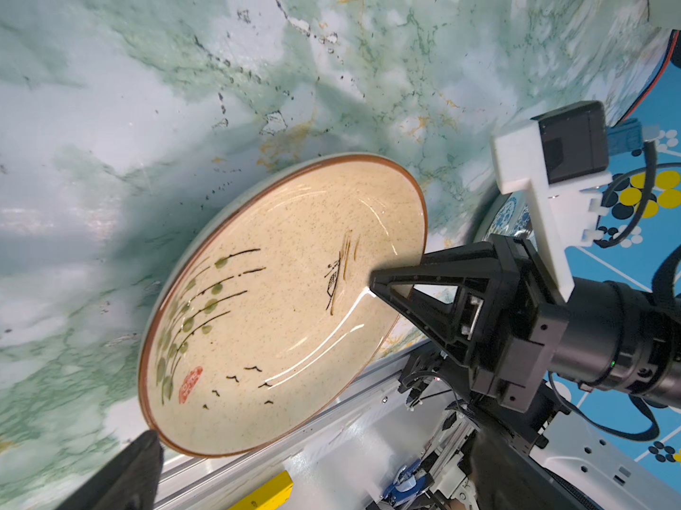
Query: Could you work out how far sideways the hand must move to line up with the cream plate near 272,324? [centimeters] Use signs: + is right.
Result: -2.4
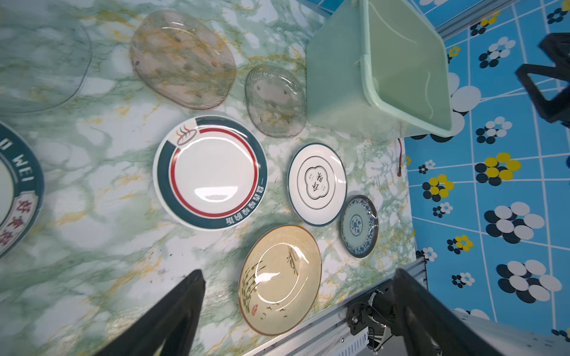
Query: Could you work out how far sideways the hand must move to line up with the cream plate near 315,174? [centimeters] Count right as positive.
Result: 5.4
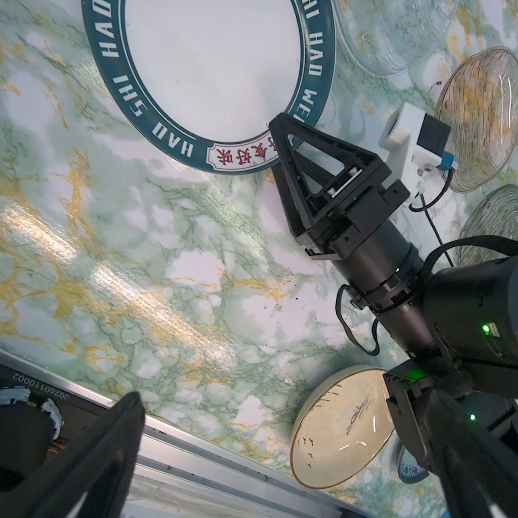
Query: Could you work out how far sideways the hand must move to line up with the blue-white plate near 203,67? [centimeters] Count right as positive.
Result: -5.9
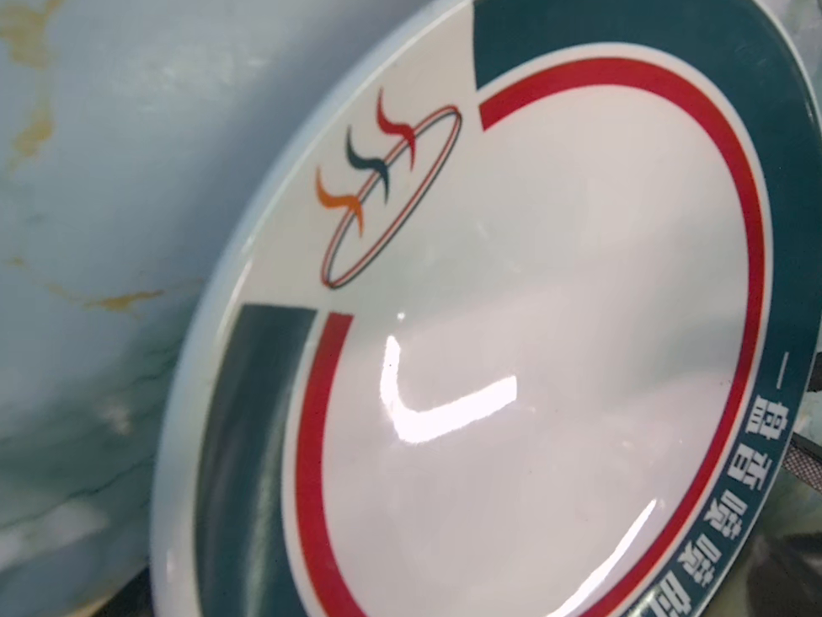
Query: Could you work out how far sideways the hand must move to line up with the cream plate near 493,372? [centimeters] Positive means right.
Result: 0.6
